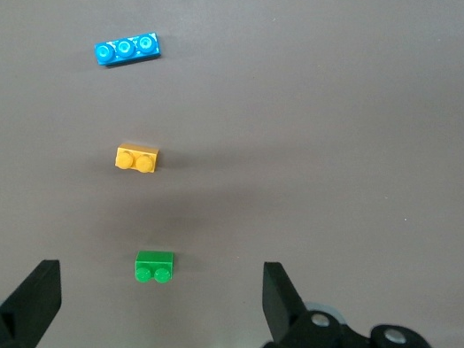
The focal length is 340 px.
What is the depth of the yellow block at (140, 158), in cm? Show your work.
Physical size ~ 6.2 cm
Endpoints: (117, 154), (156, 161)
Size in pixels = sqrt((156 - 117)**2 + (161 - 154)**2) = 40 px
Depth = focal length * physical size / size in pixels = 340 * 6.2 / 40 = 52.7 cm
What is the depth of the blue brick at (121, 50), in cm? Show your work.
Physical size ~ 9.4 cm
Endpoints: (96, 56), (159, 43)
Size in pixels = sqrt((159 - 96)**2 + (56 - 43)**2) = 64 px
Depth = focal length * physical size / size in pixels = 340 * 9.4 / 64 = 49.9 cm
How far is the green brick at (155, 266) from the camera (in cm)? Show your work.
Physical size ~ 6.5 cm
Endpoints: (134, 266), (172, 267)
Size in pixels = sqrt((172 - 134)**2 + (267 - 266)**2) = 38 px
Depth = focal length * physical size / size in pixels = 340 * 6.5 / 38 = 58.2 cm
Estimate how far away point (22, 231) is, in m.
0.610
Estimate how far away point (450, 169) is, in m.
0.587
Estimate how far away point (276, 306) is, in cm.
13.5
